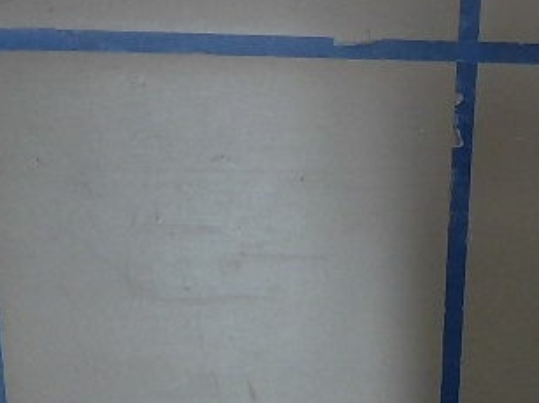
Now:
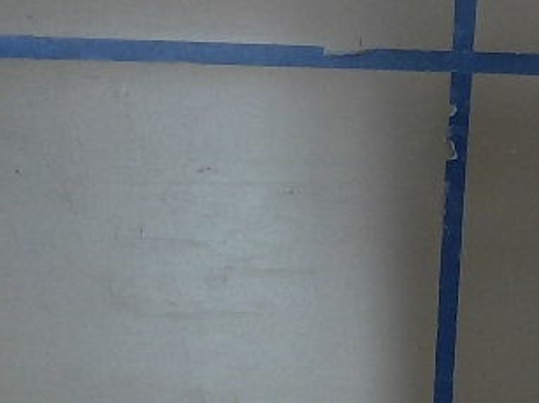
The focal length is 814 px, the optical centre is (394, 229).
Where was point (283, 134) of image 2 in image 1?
[294, 122]
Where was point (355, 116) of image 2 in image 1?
[364, 105]
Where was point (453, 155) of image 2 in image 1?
[459, 142]
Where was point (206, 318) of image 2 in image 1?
[219, 302]
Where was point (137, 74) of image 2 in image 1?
[154, 65]
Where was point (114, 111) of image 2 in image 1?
[132, 101]
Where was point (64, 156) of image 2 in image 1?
[83, 145]
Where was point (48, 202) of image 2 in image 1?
[67, 190]
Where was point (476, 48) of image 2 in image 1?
[481, 38]
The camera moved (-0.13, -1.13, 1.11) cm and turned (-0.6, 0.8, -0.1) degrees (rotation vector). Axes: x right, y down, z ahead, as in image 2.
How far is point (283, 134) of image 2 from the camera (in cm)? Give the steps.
In image 1: (294, 122)
Lens distortion: small
Corrected for the turn = (294, 122) rotated by (0.6, -0.8, 0.1) degrees = (282, 113)
Parallax in y = 113 - 134 = -21 px
Pixels from centre = 113 - 229 = -116 px
Depth = (focal length * move down - pixels from centre * move ahead) / parallax = (814 * (-1.13) - (-116) * 1.11) / (-21) = (-919.82 - (-128.76)) / (-21) = -791.06 / (-21) = 37.7 cm
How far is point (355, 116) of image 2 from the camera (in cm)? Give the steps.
In image 1: (364, 105)
Lens distortion: small
Corrected for the turn = (364, 105) rotated by (0.6, -0.8, 0.1) degrees = (353, 96)
Parallax in y = 96 - 116 = -20 px
Pixels from centre = 96 - 229 = -133 px
Depth = (focal length * move down - pixels from centre * move ahead) / parallax = (814 * (-1.13) - (-133) * 1.11) / (-20) = (-919.82 - (-147.63)) / (-20) = -772.19 / (-20) = 38.6 cm
